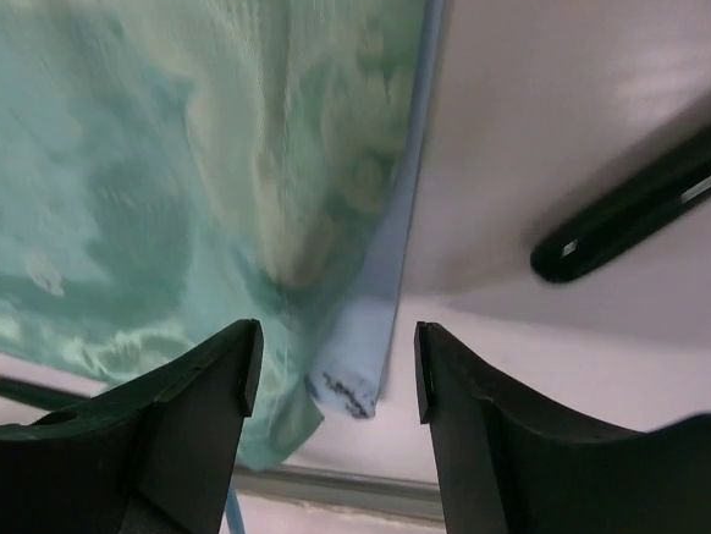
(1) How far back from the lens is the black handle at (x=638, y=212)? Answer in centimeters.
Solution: Roughly 11.0 cm
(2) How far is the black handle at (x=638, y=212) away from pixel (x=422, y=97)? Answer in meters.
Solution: Roughly 0.057 m
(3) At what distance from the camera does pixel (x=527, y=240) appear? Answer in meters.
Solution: Roughly 0.130 m
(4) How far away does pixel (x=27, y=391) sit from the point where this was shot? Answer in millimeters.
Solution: Roughly 304 mm
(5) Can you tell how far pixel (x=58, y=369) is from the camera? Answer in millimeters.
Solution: Roughly 274 mm
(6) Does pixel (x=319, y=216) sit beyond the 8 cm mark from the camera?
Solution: Yes
